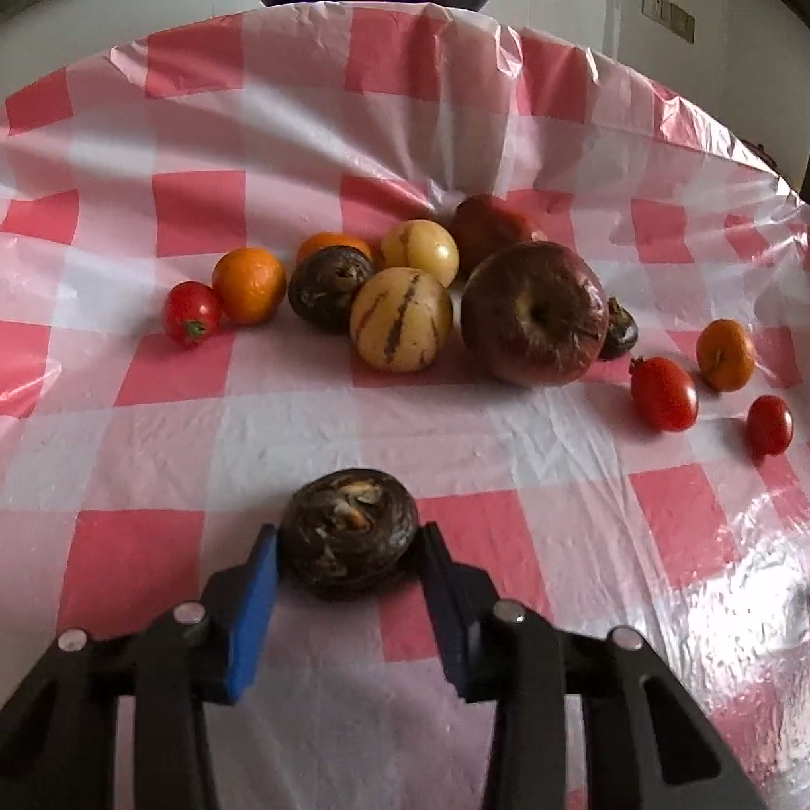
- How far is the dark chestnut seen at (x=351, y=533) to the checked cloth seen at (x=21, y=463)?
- roughly 0.163 m
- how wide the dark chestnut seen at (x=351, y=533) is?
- roughly 0.039 m
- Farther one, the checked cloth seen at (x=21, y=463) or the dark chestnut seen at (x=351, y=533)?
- the checked cloth
